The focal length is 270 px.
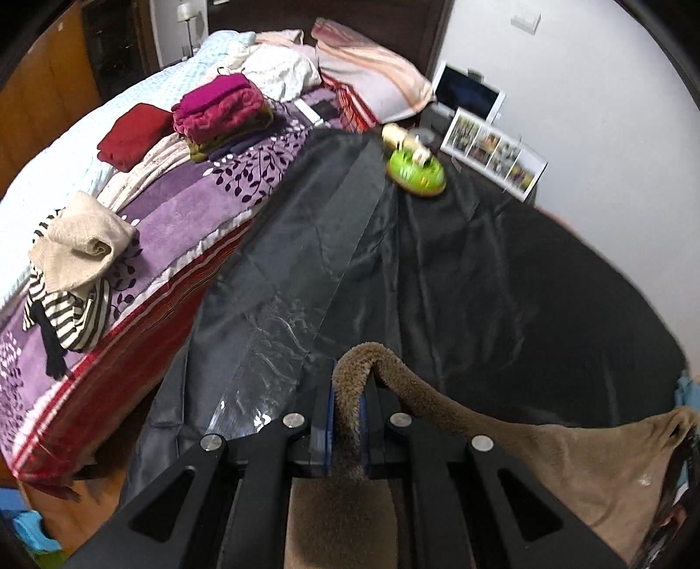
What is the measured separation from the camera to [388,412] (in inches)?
3.36

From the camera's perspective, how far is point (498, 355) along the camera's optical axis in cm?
21.7

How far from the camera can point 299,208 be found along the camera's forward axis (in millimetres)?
268

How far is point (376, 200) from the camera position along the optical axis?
0.279 meters

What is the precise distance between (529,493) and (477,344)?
0.191 metres

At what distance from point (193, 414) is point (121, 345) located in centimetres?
53.0

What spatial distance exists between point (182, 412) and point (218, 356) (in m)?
0.056

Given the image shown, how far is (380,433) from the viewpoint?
75 mm

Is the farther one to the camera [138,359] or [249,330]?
[138,359]

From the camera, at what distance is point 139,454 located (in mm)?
147

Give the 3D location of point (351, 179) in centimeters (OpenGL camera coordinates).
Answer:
(0.7, 13.9, -29.2)

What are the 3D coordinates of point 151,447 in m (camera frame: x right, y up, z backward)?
(-0.158, -0.121, -0.151)

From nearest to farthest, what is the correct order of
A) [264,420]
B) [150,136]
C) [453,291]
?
[264,420] → [453,291] → [150,136]

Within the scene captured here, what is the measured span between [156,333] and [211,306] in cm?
53.1

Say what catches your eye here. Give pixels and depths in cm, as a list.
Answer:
- black sheet (481, 263): 26.0 cm

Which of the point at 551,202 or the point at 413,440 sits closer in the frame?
the point at 413,440

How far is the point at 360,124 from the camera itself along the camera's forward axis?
2.293ft

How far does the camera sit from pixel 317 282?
0.230m
